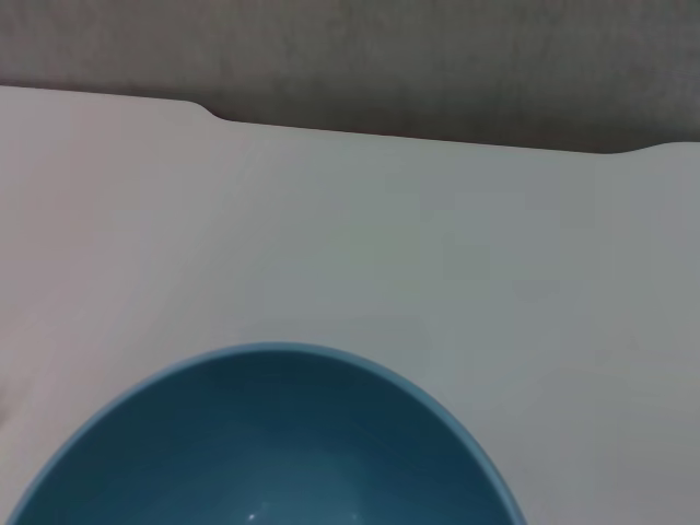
Say which is more distant from the camera: the spot at pixel (226,112) or the white table at pixel (329,230). -> The spot at pixel (226,112).
What is the direct line distance between the spot at pixel (543,444) and the white table at pixel (329,230)? -> Straight line: 0.191 metres.
If I'm looking through this camera, how far away is the spot at pixel (552,336)? -> Roughly 0.363 metres from the viewpoint.
Identify the one closer to the camera: the spot at pixel (543,444) or the spot at pixel (337,283). -> The spot at pixel (543,444) is the nearer one.
From where this photo was taken, how far away is the spot at pixel (584,168)? -> 0.457 metres, roughly.
How big is the depth gap between the spot at pixel (480,112) and the spot at pixel (520,295)? -> Around 0.142 metres, I think.
